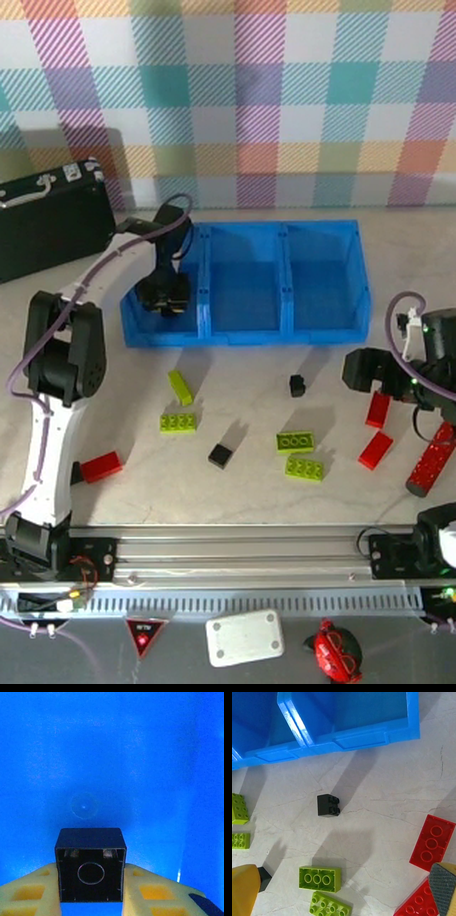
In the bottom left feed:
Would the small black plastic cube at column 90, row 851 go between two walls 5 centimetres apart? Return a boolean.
true
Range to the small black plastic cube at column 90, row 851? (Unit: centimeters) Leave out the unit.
8.5
